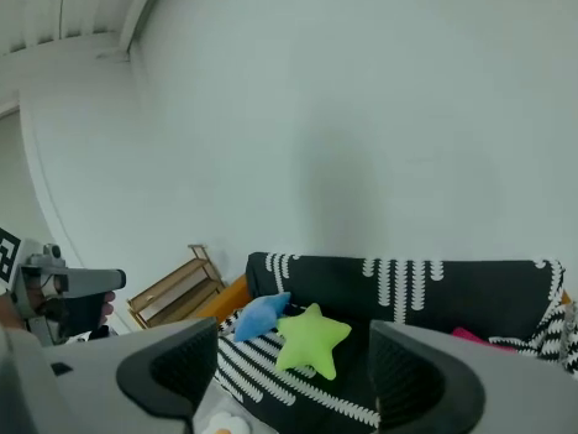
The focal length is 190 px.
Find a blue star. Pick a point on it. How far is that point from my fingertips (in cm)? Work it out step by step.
Where the fingertips would meet: pixel (282, 318), depth ≈ 10.7 cm
Blue star: pixel (261, 318), depth ≈ 82.7 cm
Forward = object depth - fingertip depth = 82.7 - 10.7 = 72.0 cm
Right of the fingertips ≈ -15.0 cm
Down from the fingertips ≈ 36.2 cm
Total distance = √(forward² + right² + down²) = √(72.0² + (-15.0)² + 36.2²) = 82.0 cm
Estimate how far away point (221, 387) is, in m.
0.744
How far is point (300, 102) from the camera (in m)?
0.607
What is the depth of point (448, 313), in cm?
53.0
